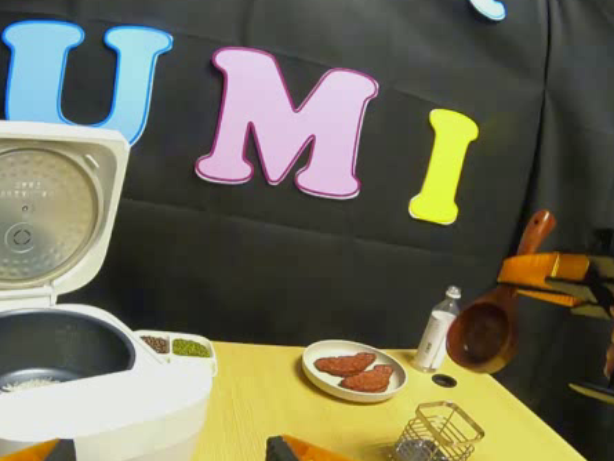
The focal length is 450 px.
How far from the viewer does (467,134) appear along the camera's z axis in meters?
1.030

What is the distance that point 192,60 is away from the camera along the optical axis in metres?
0.771

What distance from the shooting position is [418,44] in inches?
36.74

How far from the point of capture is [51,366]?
0.469 m

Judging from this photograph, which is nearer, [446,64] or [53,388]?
[53,388]

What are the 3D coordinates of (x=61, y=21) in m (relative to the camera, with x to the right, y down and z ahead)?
(-0.426, -0.464, 0.652)

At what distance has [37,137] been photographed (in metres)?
0.379

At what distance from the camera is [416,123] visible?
3.190 ft

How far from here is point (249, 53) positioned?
31.79 inches

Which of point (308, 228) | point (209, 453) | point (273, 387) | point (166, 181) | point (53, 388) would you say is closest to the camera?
point (53, 388)

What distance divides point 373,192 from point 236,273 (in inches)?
14.14

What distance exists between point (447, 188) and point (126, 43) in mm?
796

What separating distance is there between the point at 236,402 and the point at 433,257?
2.128ft

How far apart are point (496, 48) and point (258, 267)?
0.895 m

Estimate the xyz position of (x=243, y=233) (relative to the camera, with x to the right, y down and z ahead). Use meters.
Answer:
(-0.127, 0.008, 0.882)

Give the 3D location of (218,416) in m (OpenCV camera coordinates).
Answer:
(-0.112, 0.302, 0.574)

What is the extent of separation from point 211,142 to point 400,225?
0.477 meters

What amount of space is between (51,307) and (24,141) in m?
0.250

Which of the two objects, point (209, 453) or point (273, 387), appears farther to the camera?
point (273, 387)

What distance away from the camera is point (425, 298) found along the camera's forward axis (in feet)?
3.577

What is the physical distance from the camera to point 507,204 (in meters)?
1.126

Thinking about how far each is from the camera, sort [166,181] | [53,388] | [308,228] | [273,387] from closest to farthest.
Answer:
1. [53,388]
2. [273,387]
3. [166,181]
4. [308,228]

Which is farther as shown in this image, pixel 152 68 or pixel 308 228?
pixel 308 228
